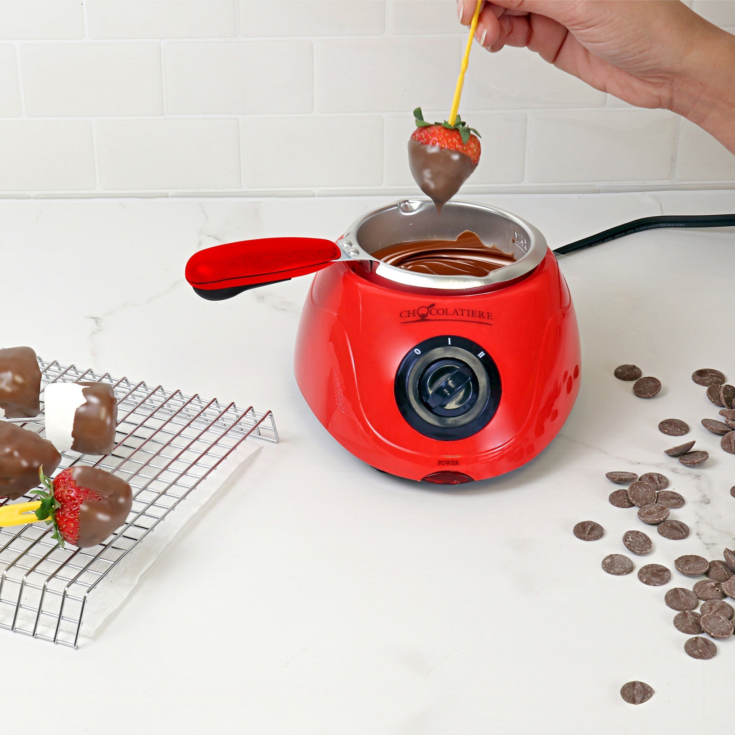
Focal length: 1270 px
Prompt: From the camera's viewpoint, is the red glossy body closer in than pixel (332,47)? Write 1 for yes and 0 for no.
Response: 1

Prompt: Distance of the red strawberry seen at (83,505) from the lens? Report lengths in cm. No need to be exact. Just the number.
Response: 55

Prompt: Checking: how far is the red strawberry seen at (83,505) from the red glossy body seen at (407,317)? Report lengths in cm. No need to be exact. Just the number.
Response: 17

